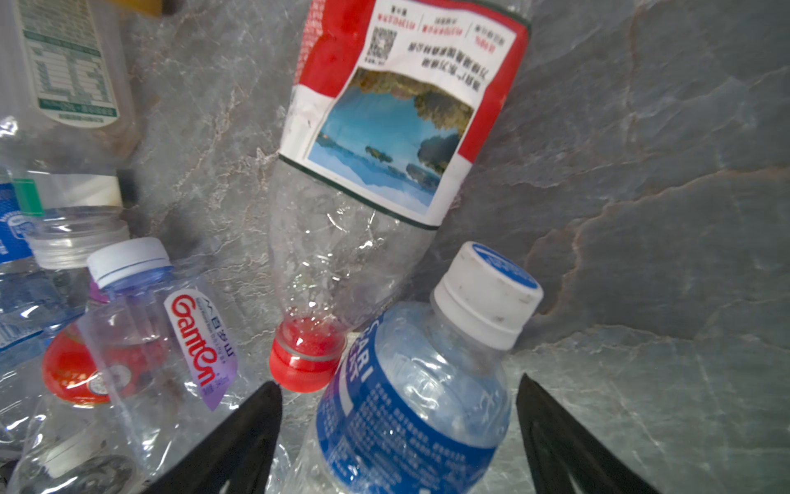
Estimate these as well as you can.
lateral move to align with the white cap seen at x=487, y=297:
Right: 3 centimeters.
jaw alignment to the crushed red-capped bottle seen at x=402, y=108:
Right: 0 centimeters, up: 8 centimeters.
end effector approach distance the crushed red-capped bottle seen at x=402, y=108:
3 centimeters.
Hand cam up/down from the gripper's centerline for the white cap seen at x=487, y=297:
Up.
